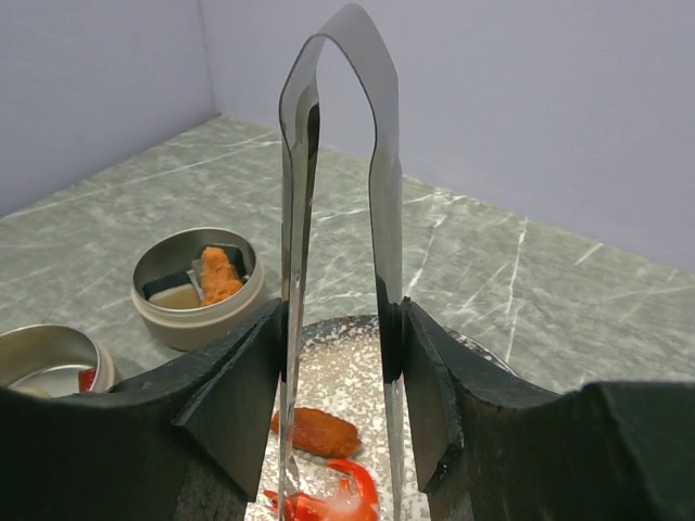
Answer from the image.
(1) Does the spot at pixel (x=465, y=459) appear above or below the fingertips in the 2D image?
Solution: The spot at pixel (x=465, y=459) appears below the fingertips in the 2D image.
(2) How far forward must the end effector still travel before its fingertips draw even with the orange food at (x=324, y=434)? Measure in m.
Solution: 0.016 m or so.
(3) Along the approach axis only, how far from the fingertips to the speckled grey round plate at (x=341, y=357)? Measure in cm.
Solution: About 8.9 cm along the axis.
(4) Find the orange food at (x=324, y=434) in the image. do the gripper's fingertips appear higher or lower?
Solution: In the image, the gripper's fingertips appear higher than the orange food at (x=324, y=434).
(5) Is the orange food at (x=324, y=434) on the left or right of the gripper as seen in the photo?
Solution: I'm going with left.
